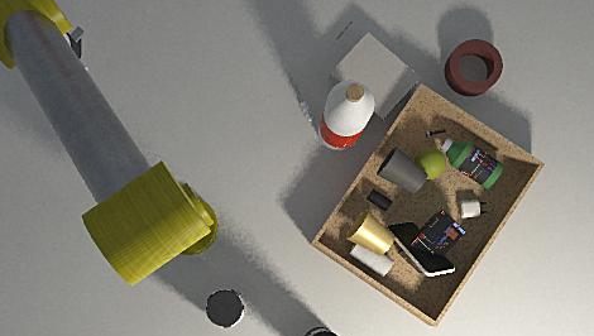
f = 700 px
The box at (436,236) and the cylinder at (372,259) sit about fourteen centimetres from each other.
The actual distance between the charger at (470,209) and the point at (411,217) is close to twelve centimetres.
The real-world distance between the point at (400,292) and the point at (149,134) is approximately sixty-four centimetres.
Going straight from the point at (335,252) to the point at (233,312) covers twenty-seven centimetres.
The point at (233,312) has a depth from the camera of one hundred thirty-five centimetres.
